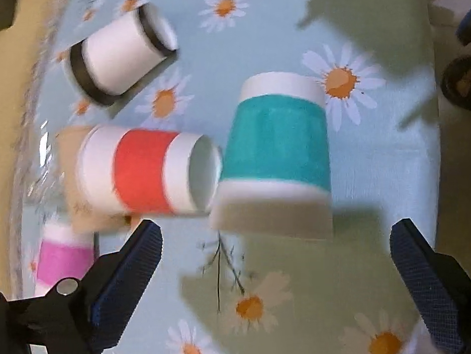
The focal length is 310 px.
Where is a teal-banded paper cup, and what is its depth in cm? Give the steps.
Location: (276, 151)
Opposite edges: (225, 150), (329, 158)
Apparent size = √((329 - 225)² + (158 - 150)²) = 104 px
Physical size ≈ 5.6 cm
Distance from the camera = focal length × physical size / apparent size = 310 × 5.6 / 104 = 16.7 cm
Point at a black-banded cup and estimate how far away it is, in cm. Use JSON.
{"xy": [122, 54], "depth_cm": 23.5}
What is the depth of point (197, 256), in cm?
22.5
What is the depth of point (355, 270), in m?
0.184
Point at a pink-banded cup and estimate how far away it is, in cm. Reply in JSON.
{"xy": [63, 258], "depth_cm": 21.8}
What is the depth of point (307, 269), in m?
0.195
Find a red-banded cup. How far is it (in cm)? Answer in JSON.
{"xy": [145, 173], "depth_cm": 18.5}
